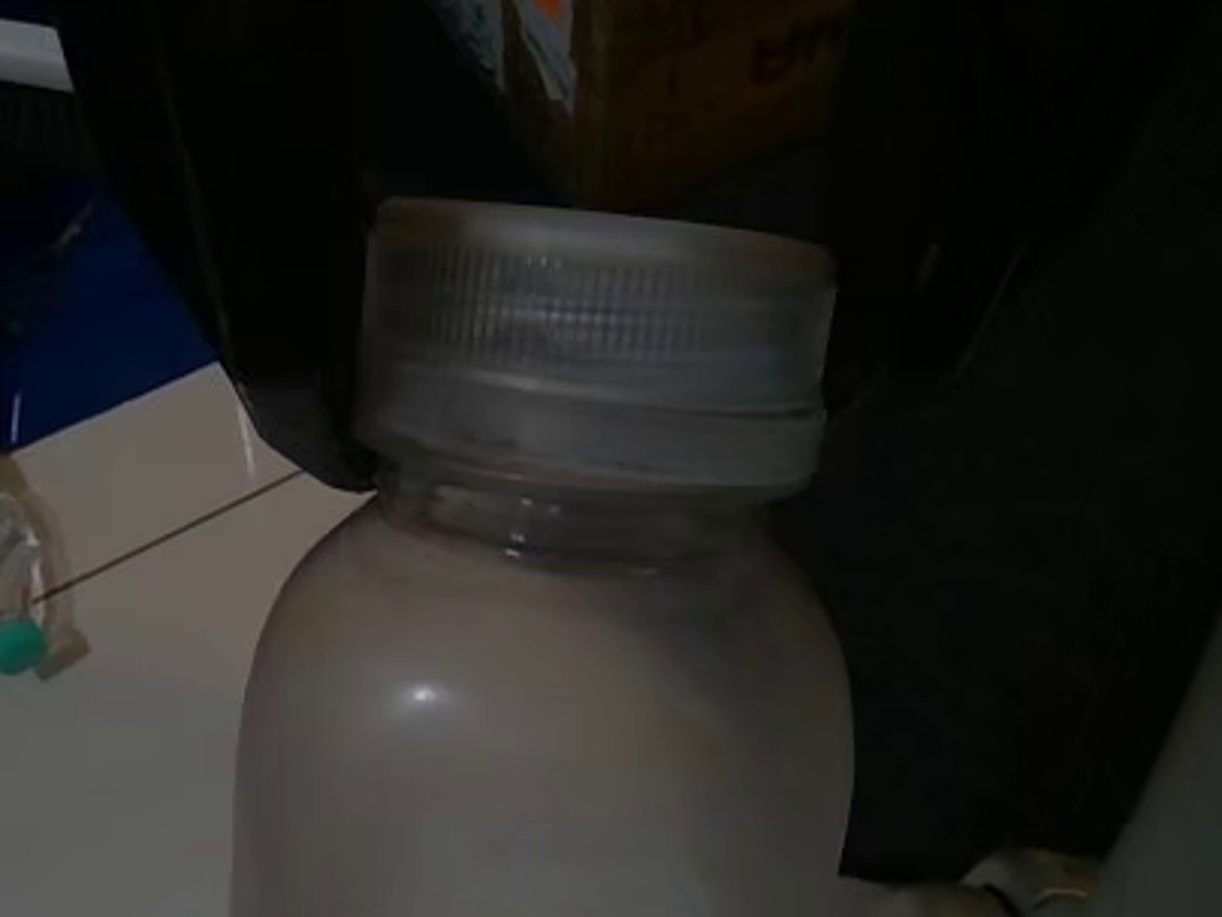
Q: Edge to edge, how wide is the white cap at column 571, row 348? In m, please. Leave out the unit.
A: 0.017
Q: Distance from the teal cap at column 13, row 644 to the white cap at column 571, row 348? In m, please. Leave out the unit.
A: 0.518
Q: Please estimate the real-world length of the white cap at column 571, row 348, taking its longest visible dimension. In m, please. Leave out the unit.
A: 0.031
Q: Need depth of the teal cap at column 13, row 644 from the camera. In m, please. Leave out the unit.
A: 0.545
